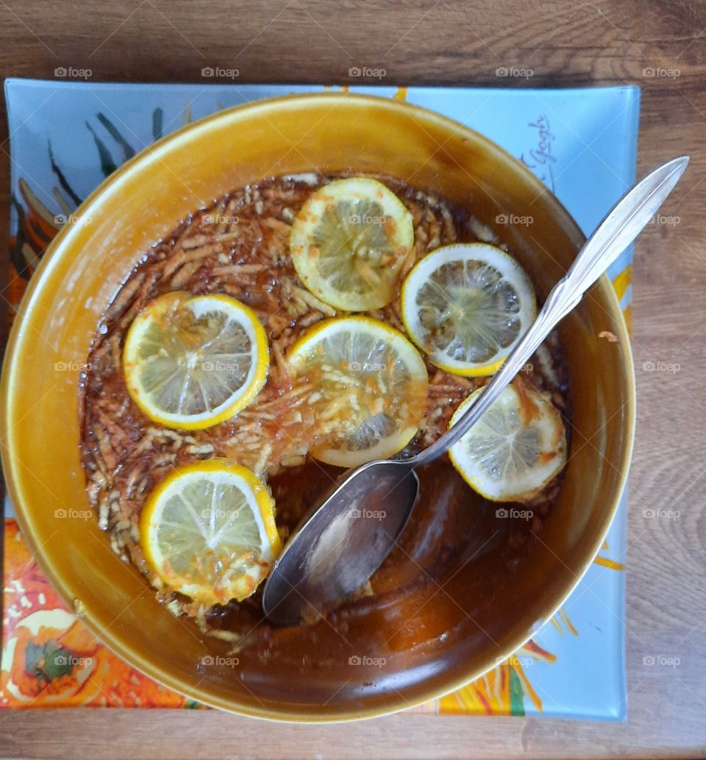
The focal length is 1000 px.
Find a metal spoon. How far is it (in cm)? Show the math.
Pixel: (395, 483)
Opposite edges: (270, 619), (687, 160)
Apparent size = √((687 − 270)² + (619 − 160)²) = 620 px
Real size ≈ 21.2 cm
Distance = focal length × real size / apparent size = 1000 × 21.2 / 620 = 34.2 cm
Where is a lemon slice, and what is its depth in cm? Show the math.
Pixel: (360, 388)
Opposite edges: (343, 318), (379, 458)
Apparent size = √((379 − 343)² + (458 − 318)²) = 145 px
Real size ≈ 5.0 cm
Distance = focal length × real size / apparent size = 1000 × 5.0 / 145 = 34.5 cm
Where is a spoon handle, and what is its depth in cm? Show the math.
Pixel: (571, 288)
Opposite edges: (418, 466), (682, 156)
Apparent size = √((682 − 418)² + (466 − 156)²) = 407 px
Real size ≈ 12.6 cm
Distance = focal length × real size / apparent size = 1000 × 12.6 / 407 = 31.0 cm
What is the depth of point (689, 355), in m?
0.360
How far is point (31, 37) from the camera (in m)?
0.354
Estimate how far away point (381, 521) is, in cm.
35.0
